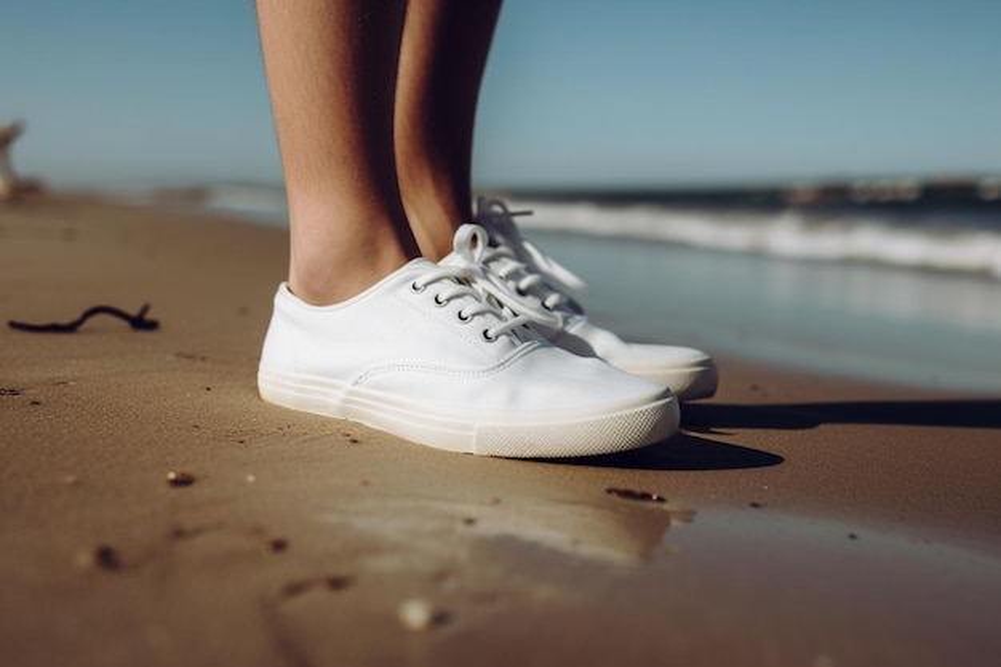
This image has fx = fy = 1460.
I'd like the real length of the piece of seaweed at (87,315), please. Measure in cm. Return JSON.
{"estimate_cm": 12.4}
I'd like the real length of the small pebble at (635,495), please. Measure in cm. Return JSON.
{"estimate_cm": 3.3}
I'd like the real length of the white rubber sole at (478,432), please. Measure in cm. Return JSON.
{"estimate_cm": 23.2}
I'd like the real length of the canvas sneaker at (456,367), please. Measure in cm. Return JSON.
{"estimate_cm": 24.4}
